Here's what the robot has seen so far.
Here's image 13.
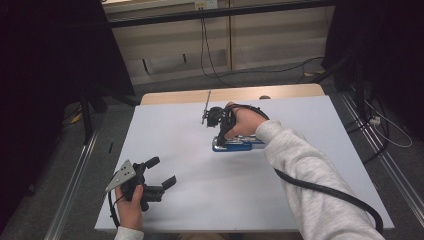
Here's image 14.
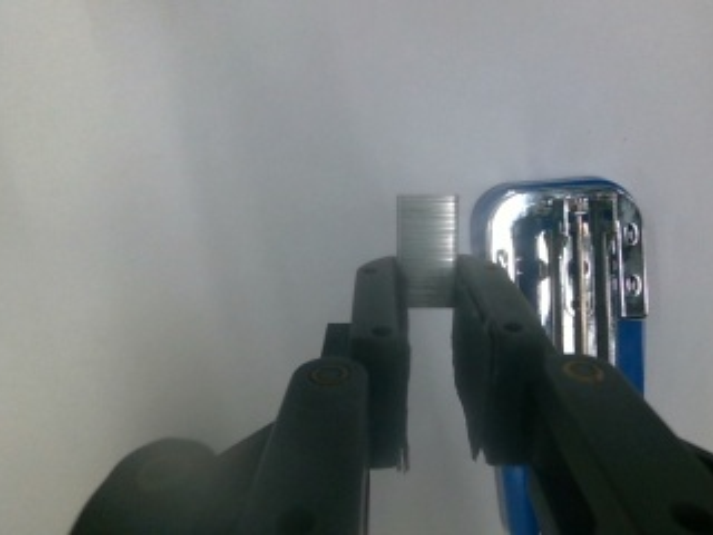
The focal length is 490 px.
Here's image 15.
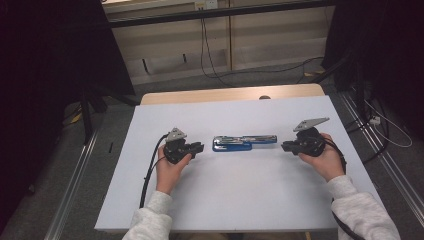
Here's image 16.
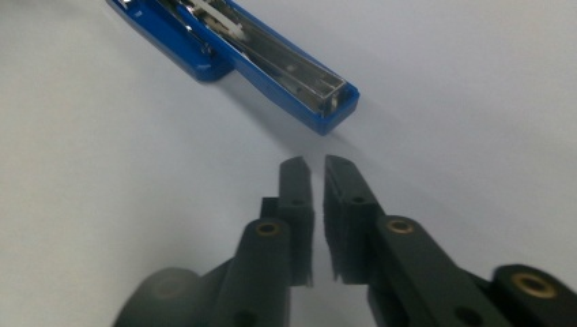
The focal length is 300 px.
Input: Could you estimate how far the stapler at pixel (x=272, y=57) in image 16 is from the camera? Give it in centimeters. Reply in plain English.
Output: The range from the camera to the stapler at pixel (x=272, y=57) in image 16 is 13.7 centimeters.
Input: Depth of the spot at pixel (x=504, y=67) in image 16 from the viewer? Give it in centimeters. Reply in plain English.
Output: The depth of the spot at pixel (x=504, y=67) in image 16 is 17.1 centimeters.
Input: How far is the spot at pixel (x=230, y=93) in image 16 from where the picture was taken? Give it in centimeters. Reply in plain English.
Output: The distance from the camera to the spot at pixel (x=230, y=93) in image 16 comes out to 17.3 centimeters.
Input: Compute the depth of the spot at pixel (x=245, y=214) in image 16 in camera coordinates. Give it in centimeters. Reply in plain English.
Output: The z-distance from the camera to the spot at pixel (x=245, y=214) in image 16 is 14.0 centimeters.
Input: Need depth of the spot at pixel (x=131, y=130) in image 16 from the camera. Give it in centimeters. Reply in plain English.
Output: Judging by eye, the spot at pixel (x=131, y=130) in image 16 is 16.5 centimeters from the camera.
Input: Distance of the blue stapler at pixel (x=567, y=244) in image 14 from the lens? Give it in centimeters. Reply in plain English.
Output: The blue stapler at pixel (x=567, y=244) in image 14 lies at roughly 15.6 centimeters from the camera.
